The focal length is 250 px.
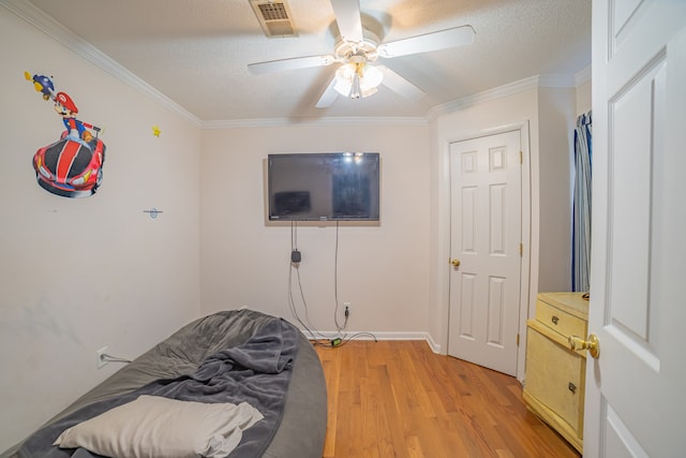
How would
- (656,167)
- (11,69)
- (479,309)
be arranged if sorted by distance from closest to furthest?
1. (656,167)
2. (11,69)
3. (479,309)

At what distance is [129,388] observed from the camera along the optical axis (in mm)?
1413

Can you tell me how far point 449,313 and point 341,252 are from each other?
1260 mm

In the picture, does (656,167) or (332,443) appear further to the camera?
(332,443)

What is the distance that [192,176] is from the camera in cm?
271

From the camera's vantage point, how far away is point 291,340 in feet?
5.96

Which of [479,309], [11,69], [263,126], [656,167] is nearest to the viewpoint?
[656,167]

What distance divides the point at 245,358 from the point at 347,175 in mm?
1872

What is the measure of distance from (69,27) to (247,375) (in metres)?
2.29

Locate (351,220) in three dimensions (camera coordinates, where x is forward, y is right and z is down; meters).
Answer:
(2.70, 0.09, -0.09)

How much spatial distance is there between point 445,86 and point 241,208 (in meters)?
2.36

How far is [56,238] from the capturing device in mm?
1463

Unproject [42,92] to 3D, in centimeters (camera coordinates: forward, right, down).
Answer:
(139, -168, -76)

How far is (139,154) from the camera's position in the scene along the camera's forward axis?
204cm

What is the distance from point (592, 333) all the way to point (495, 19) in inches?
63.3

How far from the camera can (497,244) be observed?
7.11 ft

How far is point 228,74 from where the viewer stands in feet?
6.22

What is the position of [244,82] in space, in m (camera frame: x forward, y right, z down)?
(2.00, -0.79, -1.18)

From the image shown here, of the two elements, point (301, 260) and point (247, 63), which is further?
point (301, 260)

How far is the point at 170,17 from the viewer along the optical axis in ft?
4.50

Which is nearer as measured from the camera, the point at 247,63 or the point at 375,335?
the point at 247,63

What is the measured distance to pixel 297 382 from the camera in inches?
57.4

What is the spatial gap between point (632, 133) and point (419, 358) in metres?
2.32
